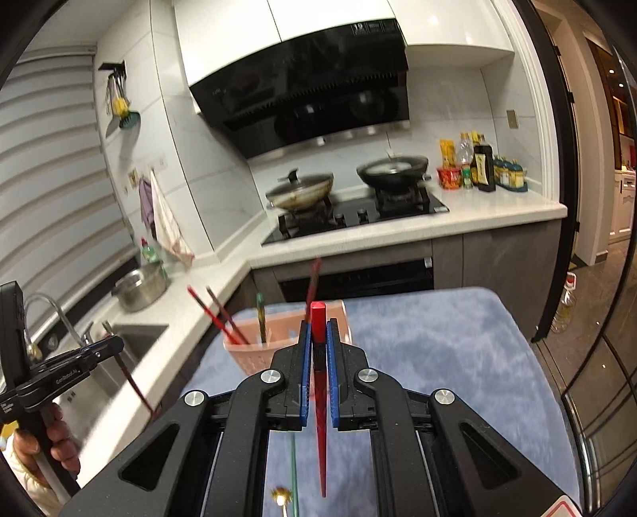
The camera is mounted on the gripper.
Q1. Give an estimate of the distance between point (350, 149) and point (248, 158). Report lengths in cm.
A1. About 55.3 centimetres.

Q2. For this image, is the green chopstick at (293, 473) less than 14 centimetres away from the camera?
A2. No.

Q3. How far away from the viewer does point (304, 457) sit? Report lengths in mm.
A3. About 275 millimetres.

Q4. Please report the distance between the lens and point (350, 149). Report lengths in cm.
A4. About 119.3 centimetres.

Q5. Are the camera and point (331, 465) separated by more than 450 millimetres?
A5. No.

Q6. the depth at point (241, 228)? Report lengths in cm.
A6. About 115.7 centimetres.

